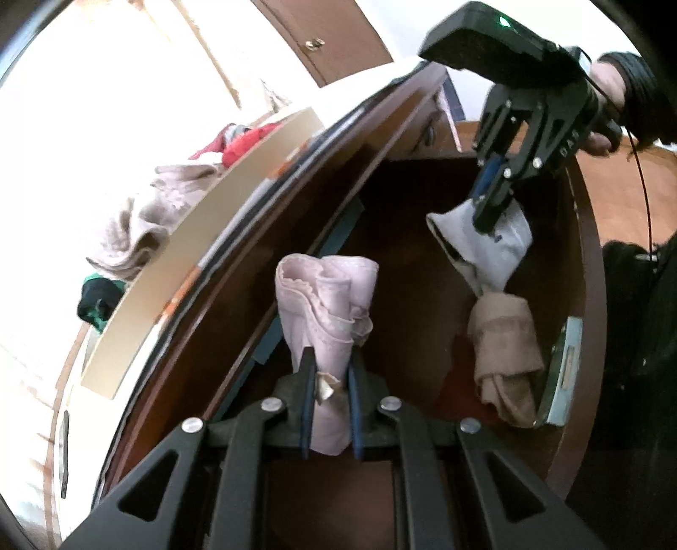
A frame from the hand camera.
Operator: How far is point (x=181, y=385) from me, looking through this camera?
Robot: 12.8 centimeters.
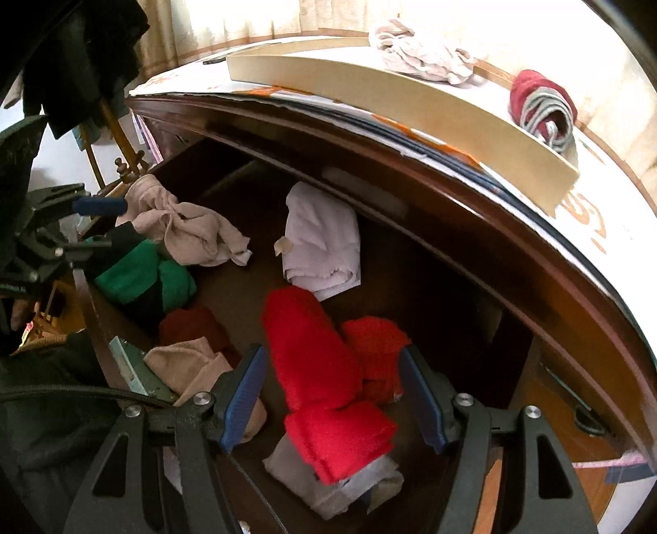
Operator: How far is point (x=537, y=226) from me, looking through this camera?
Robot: 8.4 centimeters.
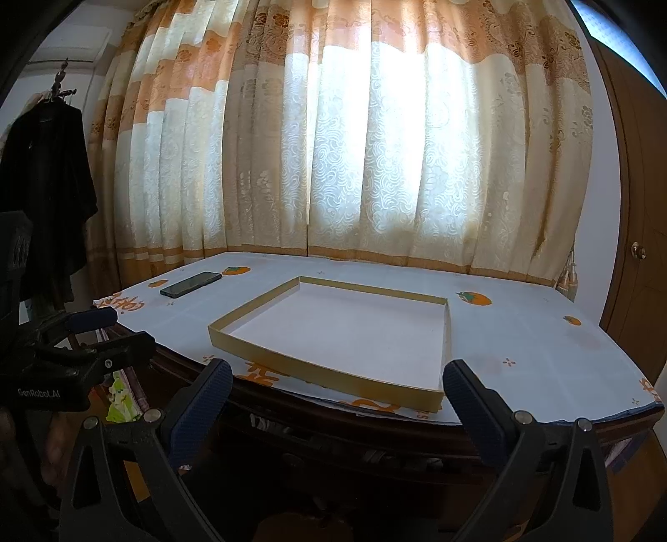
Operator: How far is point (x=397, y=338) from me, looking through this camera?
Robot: 35.5 centimeters.
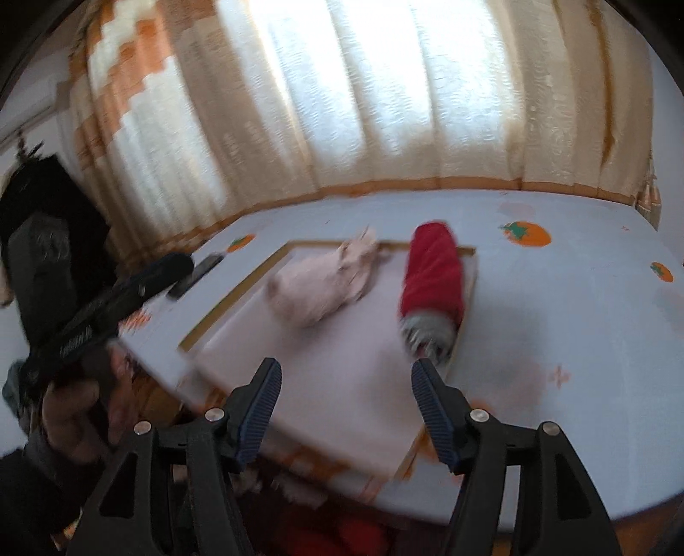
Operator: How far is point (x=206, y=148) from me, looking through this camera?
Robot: 65.8 centimeters.
